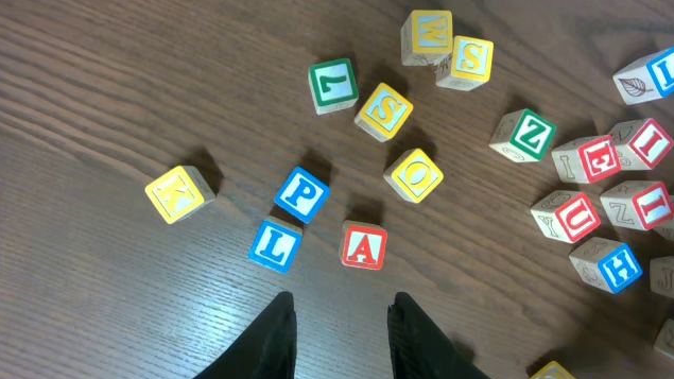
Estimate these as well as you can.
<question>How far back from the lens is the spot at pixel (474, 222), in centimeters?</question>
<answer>28.5 cm</answer>
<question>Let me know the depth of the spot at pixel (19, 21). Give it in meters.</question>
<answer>0.250 m</answer>
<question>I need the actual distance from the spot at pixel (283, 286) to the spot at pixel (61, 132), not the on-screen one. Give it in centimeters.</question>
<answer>20.3 cm</answer>
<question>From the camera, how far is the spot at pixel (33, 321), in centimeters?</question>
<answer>26.0 cm</answer>
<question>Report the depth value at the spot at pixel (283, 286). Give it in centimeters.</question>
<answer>27.5 cm</answer>
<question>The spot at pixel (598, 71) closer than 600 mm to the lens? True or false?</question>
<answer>true</answer>
